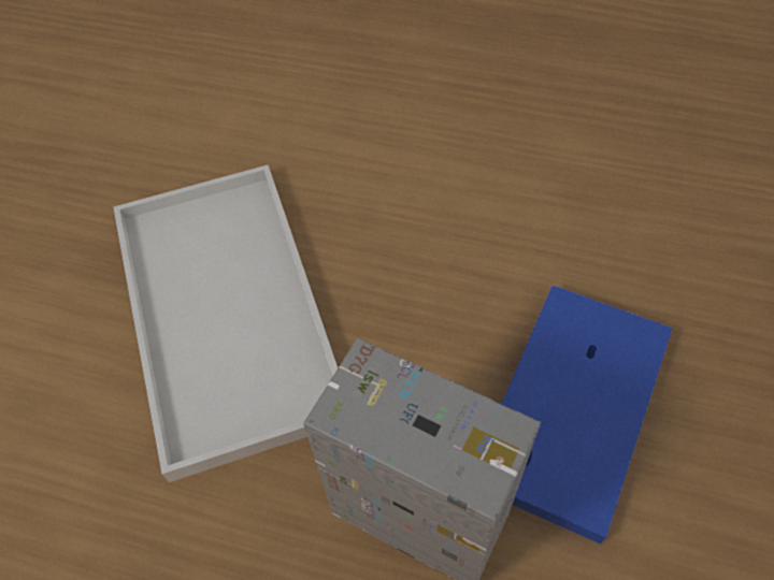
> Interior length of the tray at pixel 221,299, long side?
199 millimeters
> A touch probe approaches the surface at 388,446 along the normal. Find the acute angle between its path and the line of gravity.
0 degrees
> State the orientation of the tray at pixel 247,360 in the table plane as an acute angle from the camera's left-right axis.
71 degrees
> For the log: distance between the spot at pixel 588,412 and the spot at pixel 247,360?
210 millimeters
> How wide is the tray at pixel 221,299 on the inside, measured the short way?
105 millimeters
